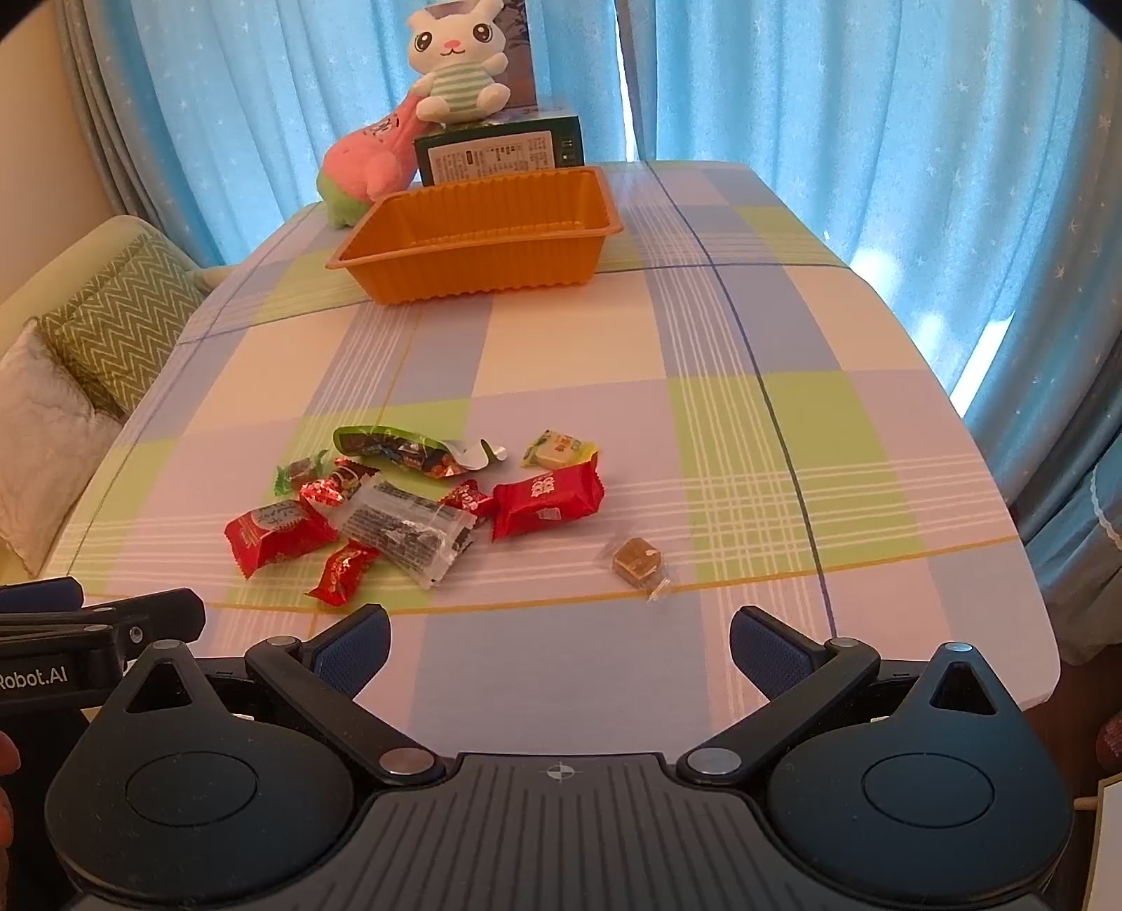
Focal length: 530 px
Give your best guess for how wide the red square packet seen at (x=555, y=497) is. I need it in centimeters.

3.0 cm

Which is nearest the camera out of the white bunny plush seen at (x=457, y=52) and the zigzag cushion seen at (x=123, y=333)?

The white bunny plush

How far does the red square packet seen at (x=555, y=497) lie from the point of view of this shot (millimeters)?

285 mm

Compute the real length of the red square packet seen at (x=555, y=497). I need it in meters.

0.061 m

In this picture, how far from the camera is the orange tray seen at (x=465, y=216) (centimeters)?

56.1 cm

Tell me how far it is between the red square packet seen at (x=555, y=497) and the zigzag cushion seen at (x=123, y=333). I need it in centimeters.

123.0 cm

